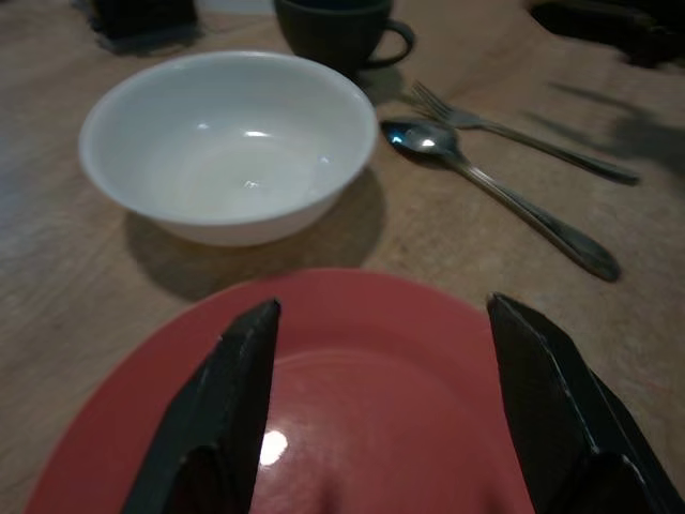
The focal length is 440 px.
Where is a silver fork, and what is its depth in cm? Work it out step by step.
Location: (457, 118)
Endpoints: (414, 95), (623, 184)
Span in pixels = sqrt((623 - 414)**2 + (184 - 95)**2) = 227 px
True span ~ 17.1 cm
Distance from the camera = focal length * true span / span in pixels = 440 * 17.1 / 227 = 33.1 cm
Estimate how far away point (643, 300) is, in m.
0.242
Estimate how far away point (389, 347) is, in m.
0.200
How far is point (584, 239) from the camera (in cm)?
26.2
